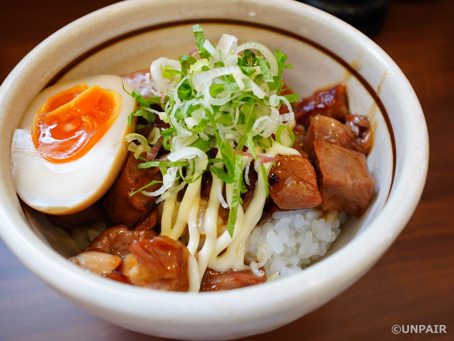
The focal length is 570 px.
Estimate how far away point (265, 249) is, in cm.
19.8
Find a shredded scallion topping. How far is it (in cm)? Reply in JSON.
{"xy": [216, 112], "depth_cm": 18.5}
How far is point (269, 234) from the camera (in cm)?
20.0
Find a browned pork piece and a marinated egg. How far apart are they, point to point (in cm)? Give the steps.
Browned pork piece: at (343, 178), depth ≈ 19.0 cm
Marinated egg: at (72, 144), depth ≈ 19.1 cm
Offset across the image ≈ 9.2 cm
Depth offset = 19.1 - 19.0 = 0.1 cm
Total distance = sqrt(offset across the image^2 + depth offset^2) = sqrt(9.2^2 + 0.1^2) = 9.2 cm
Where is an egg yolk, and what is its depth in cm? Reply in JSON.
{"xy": [74, 122], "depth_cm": 19.5}
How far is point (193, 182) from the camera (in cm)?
18.9
